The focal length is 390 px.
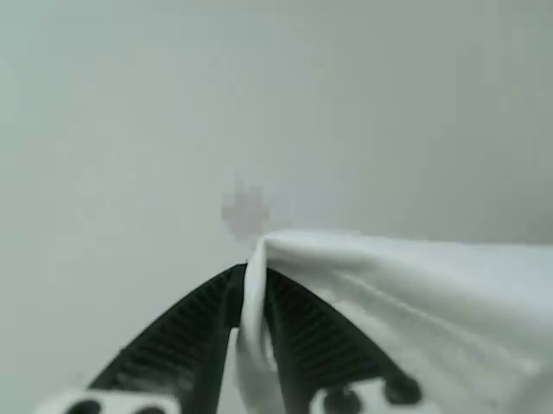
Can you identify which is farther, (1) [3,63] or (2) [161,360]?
(1) [3,63]

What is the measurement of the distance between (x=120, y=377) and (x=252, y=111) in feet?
0.938

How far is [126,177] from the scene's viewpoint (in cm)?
32.1

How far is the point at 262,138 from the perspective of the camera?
0.338 m

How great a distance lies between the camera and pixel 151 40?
1.130 ft

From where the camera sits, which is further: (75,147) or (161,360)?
(75,147)

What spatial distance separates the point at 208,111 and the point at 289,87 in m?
0.075

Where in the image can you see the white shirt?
[415,293]

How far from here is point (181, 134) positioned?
33.1 cm

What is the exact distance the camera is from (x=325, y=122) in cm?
34.6

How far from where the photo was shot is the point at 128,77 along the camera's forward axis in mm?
336

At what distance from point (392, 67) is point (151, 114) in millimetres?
221

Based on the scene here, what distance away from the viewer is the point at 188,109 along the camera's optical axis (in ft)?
1.103

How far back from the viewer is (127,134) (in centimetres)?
32.7

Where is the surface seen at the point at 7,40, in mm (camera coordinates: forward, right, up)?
(332, -229, 143)

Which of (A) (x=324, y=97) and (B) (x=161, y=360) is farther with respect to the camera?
(A) (x=324, y=97)

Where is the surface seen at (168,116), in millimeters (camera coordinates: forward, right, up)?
(333, -90, 78)

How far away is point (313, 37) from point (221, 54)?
8.6 centimetres
